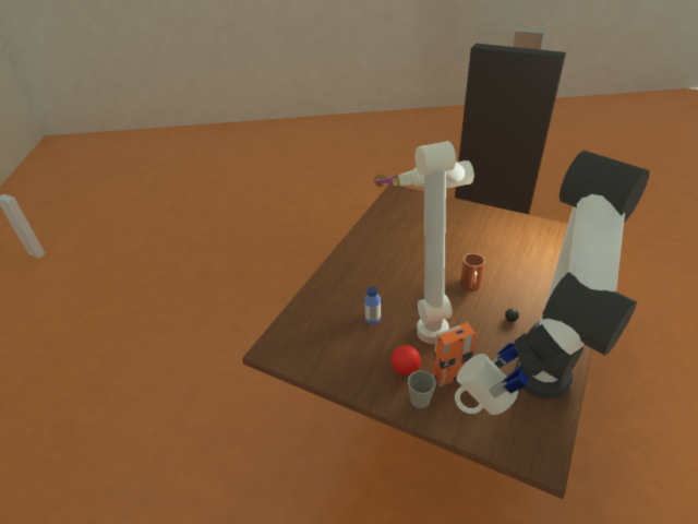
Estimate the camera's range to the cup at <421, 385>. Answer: Approximately 1.28 m.
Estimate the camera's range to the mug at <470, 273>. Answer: Approximately 1.54 m.
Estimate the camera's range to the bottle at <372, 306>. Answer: Approximately 1.44 m.
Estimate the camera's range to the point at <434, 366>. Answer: Approximately 1.30 m.
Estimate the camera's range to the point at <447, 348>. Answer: Approximately 1.22 m.
